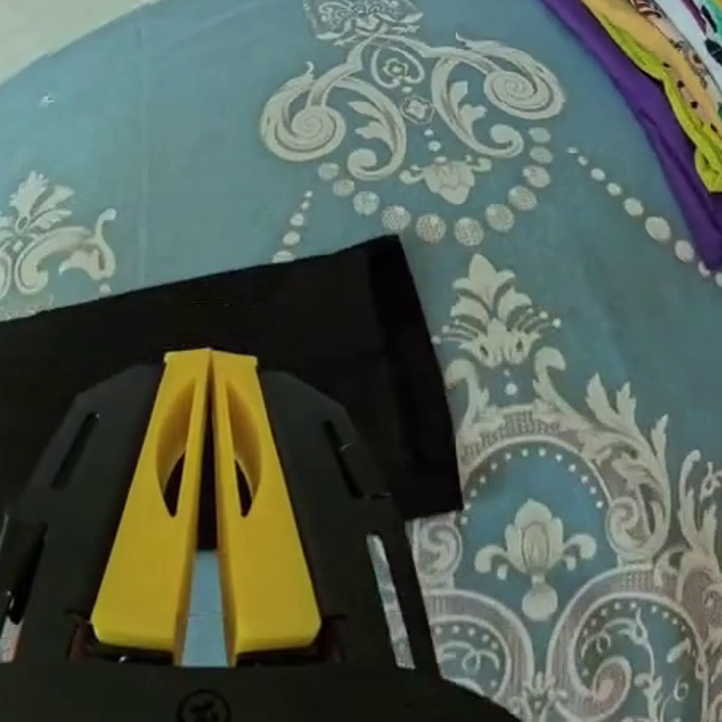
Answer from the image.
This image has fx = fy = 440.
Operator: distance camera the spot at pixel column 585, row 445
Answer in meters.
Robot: 0.176 meters
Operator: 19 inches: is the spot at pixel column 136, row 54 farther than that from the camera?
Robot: no
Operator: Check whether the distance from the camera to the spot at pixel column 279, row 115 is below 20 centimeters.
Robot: no
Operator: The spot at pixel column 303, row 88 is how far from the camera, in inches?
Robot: 10.2 inches
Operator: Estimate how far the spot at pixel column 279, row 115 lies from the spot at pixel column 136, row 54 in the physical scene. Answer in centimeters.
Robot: 18.1 centimeters
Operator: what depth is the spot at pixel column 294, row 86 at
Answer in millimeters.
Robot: 261 millimeters
